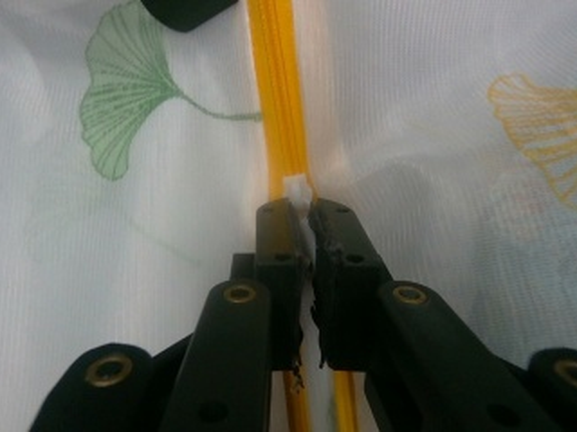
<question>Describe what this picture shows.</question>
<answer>Black gripper fingers are closing on a small white piece at a yellow zipper that runs down white fabric printed with green and yellow ginkgo leaves.</answer>
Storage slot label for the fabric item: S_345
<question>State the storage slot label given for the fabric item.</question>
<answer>The storage slot label is S_345.</answer>
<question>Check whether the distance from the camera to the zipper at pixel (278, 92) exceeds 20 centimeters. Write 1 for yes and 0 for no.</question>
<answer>0</answer>
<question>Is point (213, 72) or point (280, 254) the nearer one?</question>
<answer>Point (280, 254).</answer>
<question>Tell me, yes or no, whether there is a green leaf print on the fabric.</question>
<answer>Yes, a green fan-shaped leaf is printed on the left side of the fabric.</answer>
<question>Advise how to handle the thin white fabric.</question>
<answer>Pull it gently and keep it flat so the thin material doesn't snag or tear.</answer>
